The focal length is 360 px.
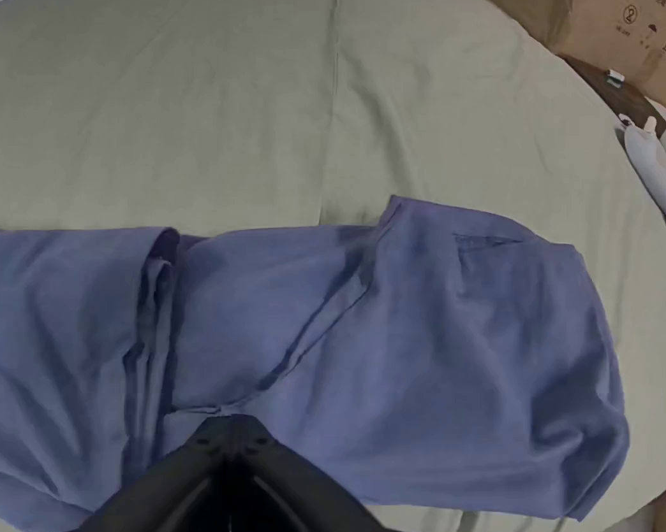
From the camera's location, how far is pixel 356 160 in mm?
268

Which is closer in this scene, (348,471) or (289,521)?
(289,521)

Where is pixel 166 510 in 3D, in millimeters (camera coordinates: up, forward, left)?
(-47, 53, 28)

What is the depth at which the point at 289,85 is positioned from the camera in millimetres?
308

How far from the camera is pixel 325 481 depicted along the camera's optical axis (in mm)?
69

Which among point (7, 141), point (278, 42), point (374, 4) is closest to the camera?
point (7, 141)

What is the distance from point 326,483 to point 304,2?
1.773ft

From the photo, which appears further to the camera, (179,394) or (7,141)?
(7,141)

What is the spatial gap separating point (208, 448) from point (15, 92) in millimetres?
474

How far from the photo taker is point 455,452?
0.164 meters

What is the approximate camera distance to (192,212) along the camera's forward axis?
0.226 m

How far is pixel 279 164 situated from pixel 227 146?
1.77 inches

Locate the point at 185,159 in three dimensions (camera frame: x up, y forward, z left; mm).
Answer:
(82, 249, 108)

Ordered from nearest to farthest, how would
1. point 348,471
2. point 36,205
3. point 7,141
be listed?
point 348,471 → point 36,205 → point 7,141

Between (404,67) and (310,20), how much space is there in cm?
14.1

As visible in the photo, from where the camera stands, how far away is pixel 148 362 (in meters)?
0.157

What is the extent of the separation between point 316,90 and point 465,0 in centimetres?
48.0

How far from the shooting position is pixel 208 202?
0.232m

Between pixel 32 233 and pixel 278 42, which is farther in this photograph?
pixel 278 42

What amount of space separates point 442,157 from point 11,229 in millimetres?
349

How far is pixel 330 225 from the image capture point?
0.703 feet

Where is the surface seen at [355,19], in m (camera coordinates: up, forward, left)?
(0.313, 0.403, -0.049)

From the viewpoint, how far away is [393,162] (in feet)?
0.891
